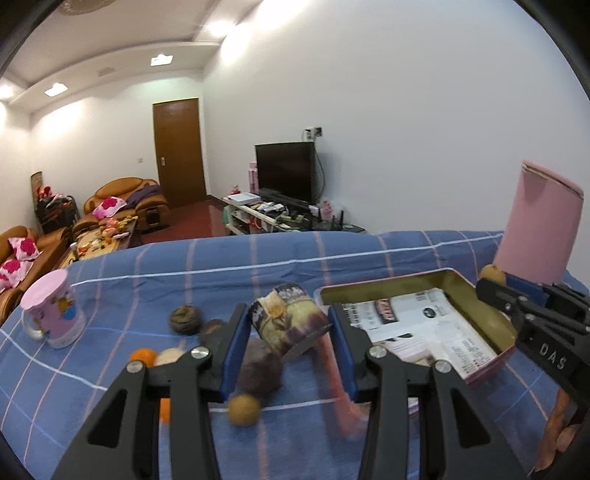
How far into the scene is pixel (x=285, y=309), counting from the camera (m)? roughly 0.100 meters
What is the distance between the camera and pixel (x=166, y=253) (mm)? roughly 296 millimeters
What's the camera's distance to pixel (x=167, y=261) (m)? roughly 0.288 meters
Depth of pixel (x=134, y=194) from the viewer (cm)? roughly 277.1 centimeters
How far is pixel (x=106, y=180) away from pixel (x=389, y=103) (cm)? roughly 419.4 centimeters
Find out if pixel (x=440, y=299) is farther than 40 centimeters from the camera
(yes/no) no
